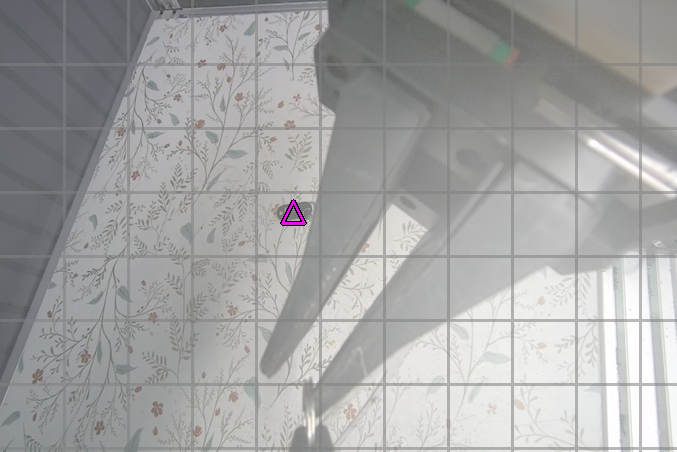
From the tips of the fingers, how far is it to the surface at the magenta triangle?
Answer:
13.9 inches
